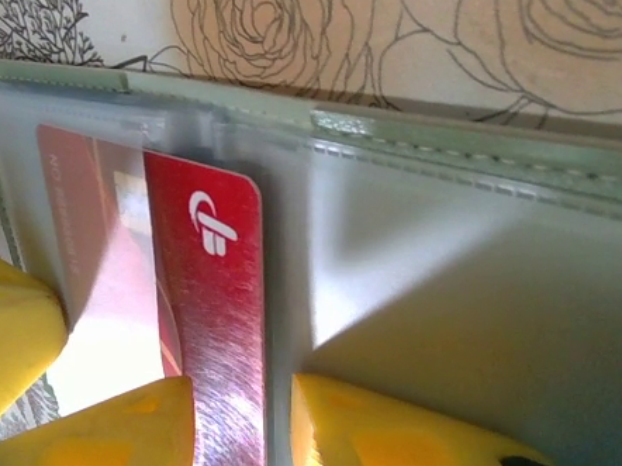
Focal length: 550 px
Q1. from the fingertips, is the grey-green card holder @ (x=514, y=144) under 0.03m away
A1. no

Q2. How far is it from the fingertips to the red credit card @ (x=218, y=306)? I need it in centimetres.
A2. approx. 1.7cm

